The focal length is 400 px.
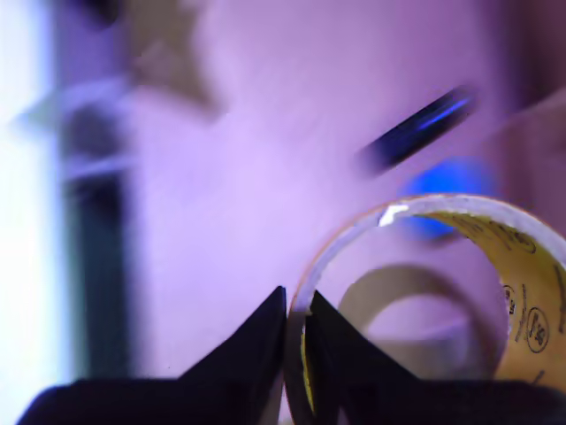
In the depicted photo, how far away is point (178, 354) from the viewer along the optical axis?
247 mm

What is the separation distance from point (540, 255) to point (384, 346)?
0.15 m

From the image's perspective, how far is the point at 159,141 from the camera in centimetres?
26.7

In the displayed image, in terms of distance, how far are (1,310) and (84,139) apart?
0.12 metres

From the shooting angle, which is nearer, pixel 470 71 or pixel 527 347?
pixel 527 347

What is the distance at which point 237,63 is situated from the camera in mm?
272

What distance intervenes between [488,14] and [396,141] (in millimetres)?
109

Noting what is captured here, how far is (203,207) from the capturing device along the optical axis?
10.23 inches

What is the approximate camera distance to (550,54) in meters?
0.27

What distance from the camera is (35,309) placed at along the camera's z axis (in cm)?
25.1

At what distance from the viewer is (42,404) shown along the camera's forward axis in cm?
5.4

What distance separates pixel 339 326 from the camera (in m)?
0.10

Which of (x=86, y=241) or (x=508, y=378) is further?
(x=86, y=241)

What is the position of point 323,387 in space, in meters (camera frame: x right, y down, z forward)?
(0.008, 0.041, 0.094)

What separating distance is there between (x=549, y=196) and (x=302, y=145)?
15.8 centimetres

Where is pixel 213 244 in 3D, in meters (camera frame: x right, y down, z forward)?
(-0.048, 0.021, 0.256)

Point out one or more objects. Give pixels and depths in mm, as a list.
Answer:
- tape roll (531, 293): 128 mm
